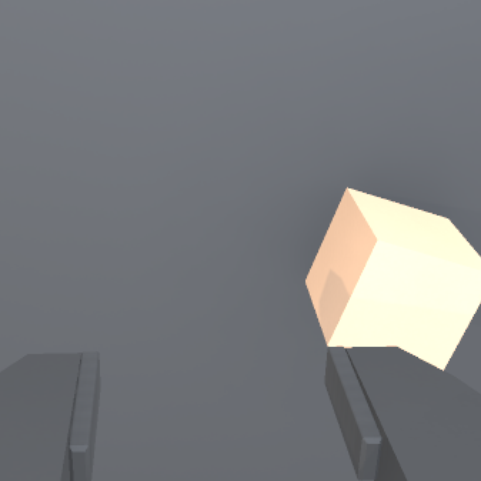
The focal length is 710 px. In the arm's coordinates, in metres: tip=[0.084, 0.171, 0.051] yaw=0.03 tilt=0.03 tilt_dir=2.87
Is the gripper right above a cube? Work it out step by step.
Cube: at (396, 279)
Where the gripper would land: (199, 214)
Gap right in the picture ≈ 0.035 m
Gap up in the picture ≈ -0.001 m
Picture right, in the arm's axes = (cos(yaw), sin(yaw)) = (cos(0.03), sin(0.03)) = (1.000, 0.030)
Picture up, in the arm's axes = (-sin(yaw), cos(yaw)) = (-0.030, 1.000)
Move = gap right × picture right + gap up × picture up = 0.035 × (1.000, 0.030) + (-0.001) × (-0.030, 1.000) = (0.035, 0.000) m
Goal = tip + move = (0.084, 0.171) + (0.035, 0.000) = (0.119, 0.171) m
Length of the move = √(0.035² + 0.000²) = 0.035 m
Lined up (within 0.02 m)? 0.035 ≥ 0.02, so no
